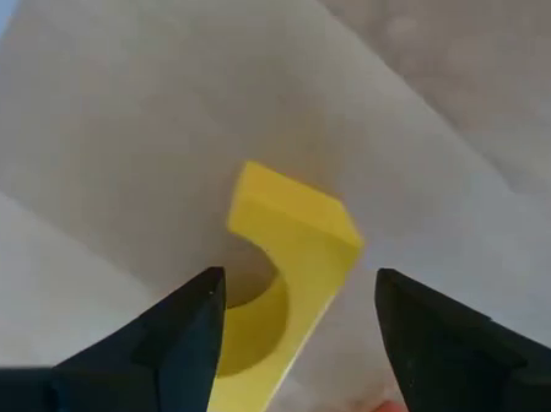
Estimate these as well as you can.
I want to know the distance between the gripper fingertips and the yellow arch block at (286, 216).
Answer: Approximately 2.7 cm
